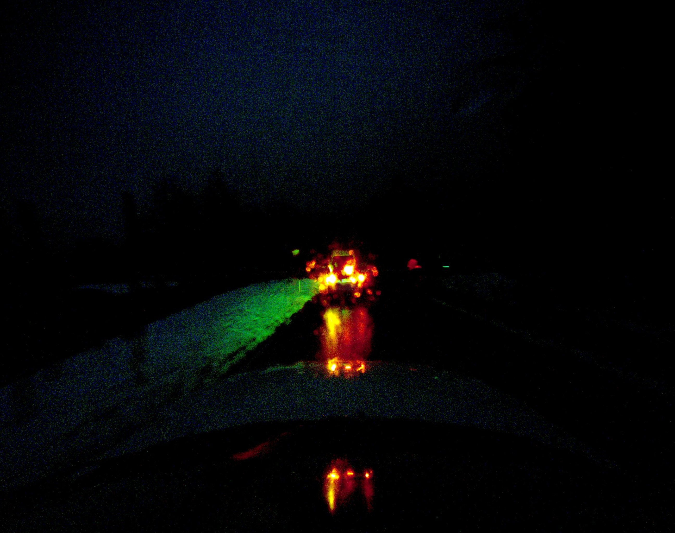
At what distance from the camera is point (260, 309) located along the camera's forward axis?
7842 millimetres

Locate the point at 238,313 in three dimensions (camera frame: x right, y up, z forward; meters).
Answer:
(-2.82, -1.31, 6.90)

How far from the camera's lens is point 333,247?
62.7 feet

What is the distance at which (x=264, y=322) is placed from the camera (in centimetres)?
620

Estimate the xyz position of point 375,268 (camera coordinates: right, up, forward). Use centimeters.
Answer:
(626, -72, 4678)

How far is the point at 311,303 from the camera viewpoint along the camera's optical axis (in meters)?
10.2

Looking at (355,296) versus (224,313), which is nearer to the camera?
(224,313)

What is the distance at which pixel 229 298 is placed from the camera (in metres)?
10.1

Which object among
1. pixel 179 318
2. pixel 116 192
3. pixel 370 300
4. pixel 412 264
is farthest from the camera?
pixel 412 264

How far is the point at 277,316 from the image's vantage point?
693 centimetres

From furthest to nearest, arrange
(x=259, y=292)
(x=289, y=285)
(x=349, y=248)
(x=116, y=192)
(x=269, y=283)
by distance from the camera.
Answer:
(x=349, y=248) → (x=269, y=283) → (x=289, y=285) → (x=259, y=292) → (x=116, y=192)

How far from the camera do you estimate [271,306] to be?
27.0 ft

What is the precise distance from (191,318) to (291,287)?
8472mm

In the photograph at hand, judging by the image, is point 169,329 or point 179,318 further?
point 179,318

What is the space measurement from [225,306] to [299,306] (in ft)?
7.78

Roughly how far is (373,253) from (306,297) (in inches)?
2075

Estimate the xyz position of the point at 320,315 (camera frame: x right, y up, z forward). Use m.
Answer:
(-0.67, -1.51, 7.69)

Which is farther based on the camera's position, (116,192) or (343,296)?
(343,296)

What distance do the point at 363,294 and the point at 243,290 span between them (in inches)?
246

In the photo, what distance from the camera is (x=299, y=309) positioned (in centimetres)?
872

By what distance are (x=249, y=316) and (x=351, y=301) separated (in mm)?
5053

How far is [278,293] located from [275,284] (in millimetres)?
4508

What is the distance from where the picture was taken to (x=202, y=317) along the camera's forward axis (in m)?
6.28
